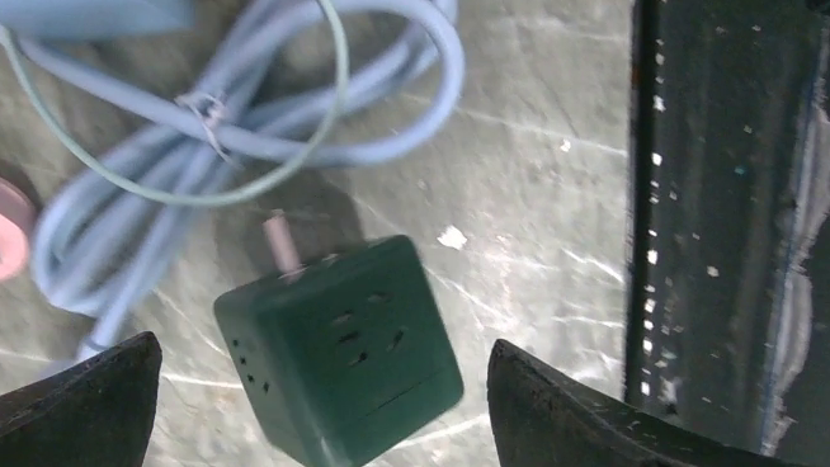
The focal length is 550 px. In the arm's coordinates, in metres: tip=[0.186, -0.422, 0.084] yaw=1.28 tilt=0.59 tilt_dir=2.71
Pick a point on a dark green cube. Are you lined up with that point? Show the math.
Dark green cube: pixel (334, 333)
Spot straight below the gripper: (321, 329)
Offset right in the picture: about 0.004 m
Offset up in the picture: about -0.002 m
Picture right, in the arm's axes = (cos(yaw), sin(yaw)) = (cos(1.28), sin(1.28)) = (0.287, 0.958)
Picture up, in the arm's axes = (-sin(yaw), cos(yaw)) = (-0.958, 0.287)
Move = offset right * picture right + offset up * picture up = 0.004 * (0.287, 0.958) + (-0.002) * (-0.958, 0.287) = (0.003, 0.003) m
Goal = tip + move = (0.186, -0.422) + (0.003, 0.003) = (0.189, -0.419) m
Distance to move = sqrt(0.003^2 + 0.003^2) = 0.004 m
Lined up (within 0.02 m)? 0.004 < 0.02, so yes
